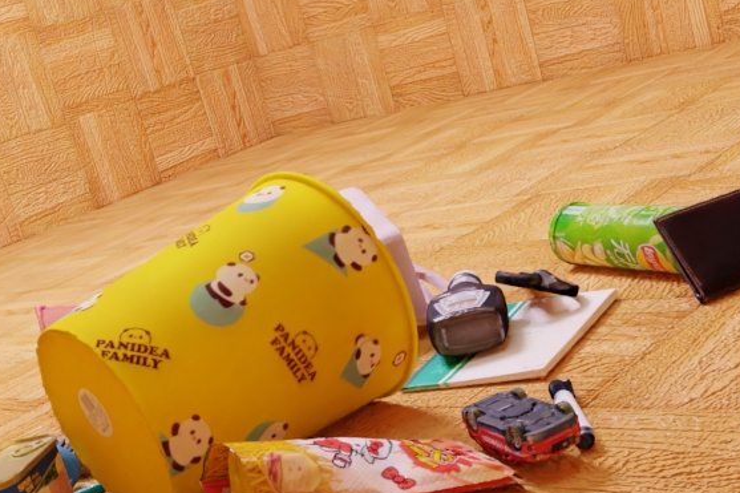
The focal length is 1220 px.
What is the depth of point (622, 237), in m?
1.241
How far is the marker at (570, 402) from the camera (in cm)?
94.3
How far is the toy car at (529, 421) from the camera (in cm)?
90.0
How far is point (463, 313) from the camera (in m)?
1.201
